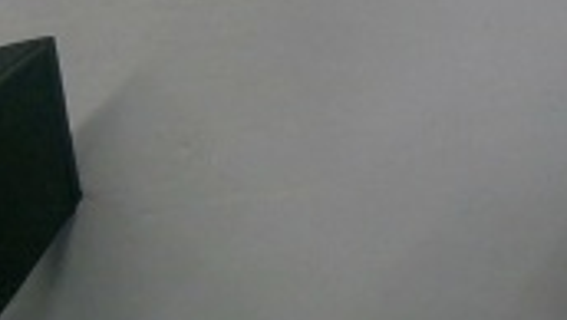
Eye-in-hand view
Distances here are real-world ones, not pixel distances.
Going straight from the point at [24, 11] to the point at [93, 113] covers 2.1 centimeters.
The camera is separated from the point at [410, 127] by 10.1 centimeters.
Taking depth into account, the point at [410, 57] and the point at [410, 127] are 1.1 centimeters apart.
The actual distance between the point at [400, 110] and the point at [479, 183] is close to 1.5 centimeters.
The distance between the camera and the point at [469, 156] comes out to 9.9 centimeters.
From the lens, the point at [479, 183] is about 9.8 centimeters away.
The point at [410, 57] appears at a camera distance of 10.5 centimeters.
Relative to the camera, the point at [400, 110] sits at a depth of 10.2 centimeters.
